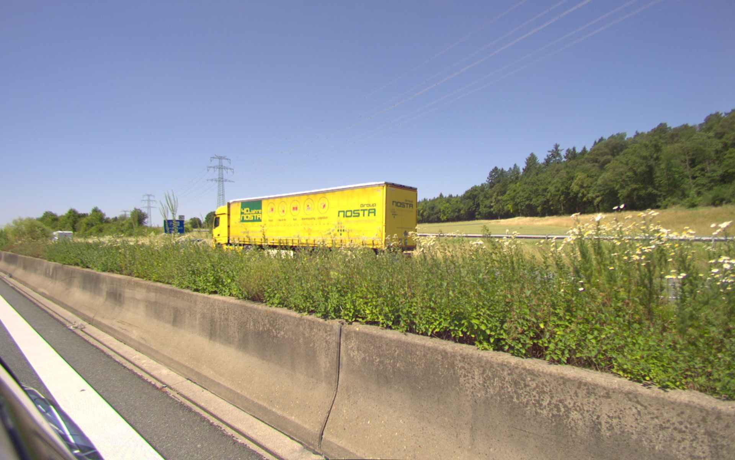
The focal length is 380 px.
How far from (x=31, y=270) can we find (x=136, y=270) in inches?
361

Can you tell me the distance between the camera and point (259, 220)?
23.5m

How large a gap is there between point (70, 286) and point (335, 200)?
12173 millimetres

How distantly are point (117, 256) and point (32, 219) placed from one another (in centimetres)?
1677

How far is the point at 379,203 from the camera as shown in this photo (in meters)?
17.2

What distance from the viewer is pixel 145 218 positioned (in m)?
75.7

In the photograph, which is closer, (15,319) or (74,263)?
(15,319)

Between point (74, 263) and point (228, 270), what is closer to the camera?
point (228, 270)

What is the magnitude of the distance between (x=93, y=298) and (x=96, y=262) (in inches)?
27.6

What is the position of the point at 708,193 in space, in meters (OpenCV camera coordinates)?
(71.85, -7.19, 79.29)

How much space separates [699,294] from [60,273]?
38.5 ft

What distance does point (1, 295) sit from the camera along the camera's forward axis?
395 inches

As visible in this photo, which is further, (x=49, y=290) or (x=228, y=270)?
(x=49, y=290)

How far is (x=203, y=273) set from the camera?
14.6ft

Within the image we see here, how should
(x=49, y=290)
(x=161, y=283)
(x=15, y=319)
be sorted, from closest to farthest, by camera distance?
(x=161, y=283) < (x=15, y=319) < (x=49, y=290)

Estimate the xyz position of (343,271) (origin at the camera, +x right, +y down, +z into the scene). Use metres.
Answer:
(-0.21, 0.48, 4.35)

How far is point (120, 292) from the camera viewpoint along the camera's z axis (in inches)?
241

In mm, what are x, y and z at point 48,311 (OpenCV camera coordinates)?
(-6690, 1701, 8142)

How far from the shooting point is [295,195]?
69.6 feet

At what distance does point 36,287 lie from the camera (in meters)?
10.7

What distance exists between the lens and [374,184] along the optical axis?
17.4 m

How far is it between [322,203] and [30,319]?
45.1 feet

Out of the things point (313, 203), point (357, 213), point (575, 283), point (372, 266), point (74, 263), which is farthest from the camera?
point (313, 203)
